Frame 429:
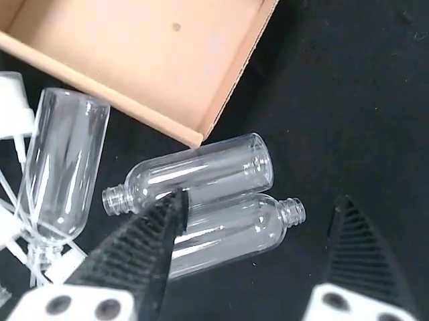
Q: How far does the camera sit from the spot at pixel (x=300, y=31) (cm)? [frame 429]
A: That's 24.1 cm.
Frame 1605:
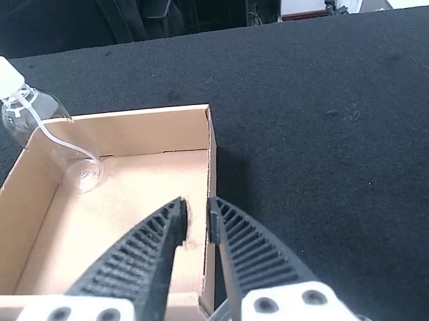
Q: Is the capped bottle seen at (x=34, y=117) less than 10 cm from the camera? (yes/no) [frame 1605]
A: No
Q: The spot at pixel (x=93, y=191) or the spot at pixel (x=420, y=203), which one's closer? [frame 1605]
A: The spot at pixel (x=420, y=203).
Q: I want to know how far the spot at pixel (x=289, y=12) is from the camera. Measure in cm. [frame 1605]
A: 145.3 cm, roughly.
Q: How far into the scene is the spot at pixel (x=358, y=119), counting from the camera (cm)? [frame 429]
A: Close to 24.9 cm.
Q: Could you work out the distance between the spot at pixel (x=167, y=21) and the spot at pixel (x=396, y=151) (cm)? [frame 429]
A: approx 21.1 cm
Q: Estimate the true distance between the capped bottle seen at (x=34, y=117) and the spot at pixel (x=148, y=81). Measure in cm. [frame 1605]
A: Close to 17.3 cm.
